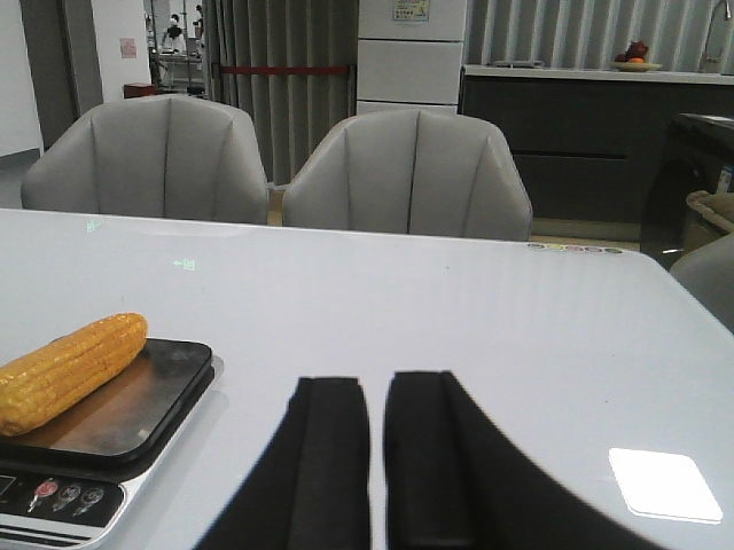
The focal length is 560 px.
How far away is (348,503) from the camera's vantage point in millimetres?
80

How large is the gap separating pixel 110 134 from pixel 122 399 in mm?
932

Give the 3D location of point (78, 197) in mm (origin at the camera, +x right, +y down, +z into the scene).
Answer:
(-577, -130, 1152)

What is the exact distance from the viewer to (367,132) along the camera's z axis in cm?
116.0

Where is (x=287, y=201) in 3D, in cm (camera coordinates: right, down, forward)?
(-14.8, -11.8, 109.4)

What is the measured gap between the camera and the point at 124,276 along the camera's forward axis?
697 millimetres

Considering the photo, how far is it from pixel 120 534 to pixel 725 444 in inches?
16.78

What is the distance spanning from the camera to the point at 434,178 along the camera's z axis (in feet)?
3.744

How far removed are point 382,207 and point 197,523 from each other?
34.59 inches

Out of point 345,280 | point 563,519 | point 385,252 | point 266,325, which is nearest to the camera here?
point 563,519

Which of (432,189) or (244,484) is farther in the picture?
(432,189)

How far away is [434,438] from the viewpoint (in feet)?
0.318

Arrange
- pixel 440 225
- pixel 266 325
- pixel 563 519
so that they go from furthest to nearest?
pixel 440 225 > pixel 266 325 > pixel 563 519

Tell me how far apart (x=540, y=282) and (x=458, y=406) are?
65.1cm

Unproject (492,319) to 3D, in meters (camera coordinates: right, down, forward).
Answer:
(0.141, 0.063, 0.618)

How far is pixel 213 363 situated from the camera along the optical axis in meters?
0.476

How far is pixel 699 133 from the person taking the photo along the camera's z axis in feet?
5.943

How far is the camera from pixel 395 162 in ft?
3.812

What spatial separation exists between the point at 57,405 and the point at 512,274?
550 mm

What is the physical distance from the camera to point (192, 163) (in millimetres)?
1185

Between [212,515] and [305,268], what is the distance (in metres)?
0.420

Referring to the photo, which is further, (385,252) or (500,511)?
(385,252)

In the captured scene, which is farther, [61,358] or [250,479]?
[61,358]
